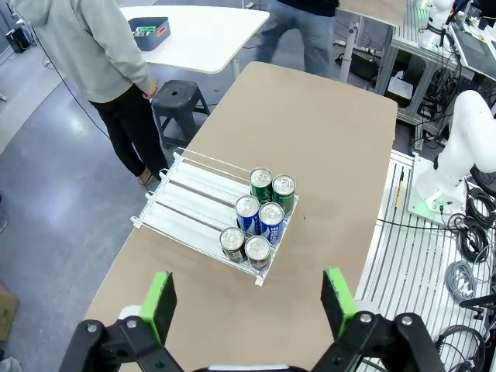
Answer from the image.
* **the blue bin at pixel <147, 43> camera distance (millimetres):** 1137
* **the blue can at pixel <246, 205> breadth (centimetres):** 4.3
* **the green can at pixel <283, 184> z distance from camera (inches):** 23.5
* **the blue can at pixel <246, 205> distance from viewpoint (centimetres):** 57.9
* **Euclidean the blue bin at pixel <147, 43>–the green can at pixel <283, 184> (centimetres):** 102.6
